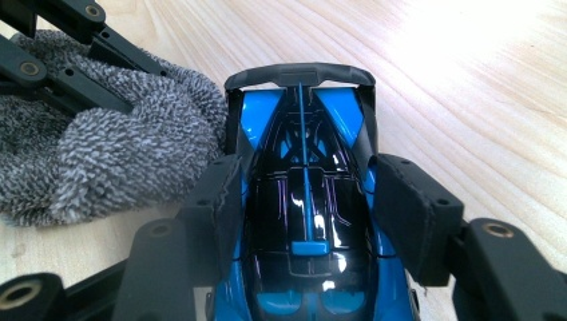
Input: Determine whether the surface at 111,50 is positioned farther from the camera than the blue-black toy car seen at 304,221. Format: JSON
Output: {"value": true}
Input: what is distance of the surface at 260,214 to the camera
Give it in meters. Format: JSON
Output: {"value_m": 0.091}
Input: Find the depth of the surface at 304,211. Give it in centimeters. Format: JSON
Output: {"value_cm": 8.8}
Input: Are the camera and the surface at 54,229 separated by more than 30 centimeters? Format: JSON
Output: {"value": false}
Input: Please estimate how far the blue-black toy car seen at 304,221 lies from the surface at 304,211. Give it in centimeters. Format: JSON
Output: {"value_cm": 0.3}
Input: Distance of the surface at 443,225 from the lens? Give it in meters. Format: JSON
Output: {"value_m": 0.065}
